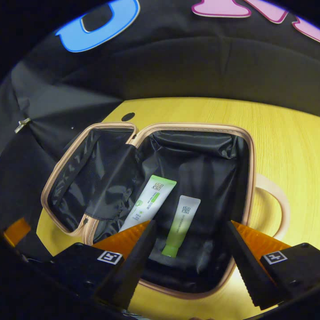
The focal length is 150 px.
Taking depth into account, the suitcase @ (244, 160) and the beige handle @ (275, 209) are 12.0 cm apart.
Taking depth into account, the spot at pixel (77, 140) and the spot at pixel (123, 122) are 17.1 cm apart.
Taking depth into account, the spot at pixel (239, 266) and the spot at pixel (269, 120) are 40.3 cm apart.
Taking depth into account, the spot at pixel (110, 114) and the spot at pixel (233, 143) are 58.1 cm apart.
